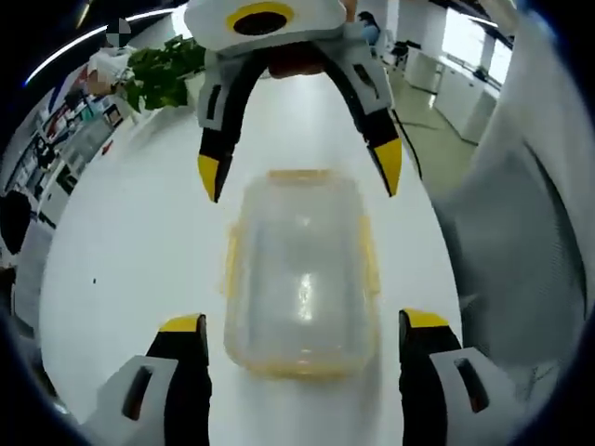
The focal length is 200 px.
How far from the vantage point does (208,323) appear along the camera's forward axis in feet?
0.60

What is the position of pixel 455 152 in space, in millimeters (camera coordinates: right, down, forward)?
(1685, -789, 1583)

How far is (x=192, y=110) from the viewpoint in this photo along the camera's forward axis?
0.47 metres

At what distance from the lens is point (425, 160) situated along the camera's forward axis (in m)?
1.50

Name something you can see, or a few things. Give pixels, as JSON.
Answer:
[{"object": "white table", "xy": [121, 242]}, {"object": "green plant", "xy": [163, 70]}, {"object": "clear plastic container", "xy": [302, 274]}]

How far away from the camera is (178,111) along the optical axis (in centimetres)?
49.0

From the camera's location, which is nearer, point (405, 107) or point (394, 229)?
point (394, 229)

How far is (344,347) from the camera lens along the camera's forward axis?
0.556ft

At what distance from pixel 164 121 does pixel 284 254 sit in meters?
0.63

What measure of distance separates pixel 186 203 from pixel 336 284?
0.822 feet

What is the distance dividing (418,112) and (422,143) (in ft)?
2.66

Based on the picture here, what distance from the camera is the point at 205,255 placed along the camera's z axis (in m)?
0.23

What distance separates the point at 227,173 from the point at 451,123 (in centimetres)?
300.5

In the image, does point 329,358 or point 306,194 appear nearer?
point 329,358

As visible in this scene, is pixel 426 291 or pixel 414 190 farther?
pixel 414 190

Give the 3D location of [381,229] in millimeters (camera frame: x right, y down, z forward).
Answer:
(101, 6, 237)

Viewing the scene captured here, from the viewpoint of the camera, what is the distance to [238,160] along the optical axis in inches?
12.47

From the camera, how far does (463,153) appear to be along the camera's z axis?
1582mm
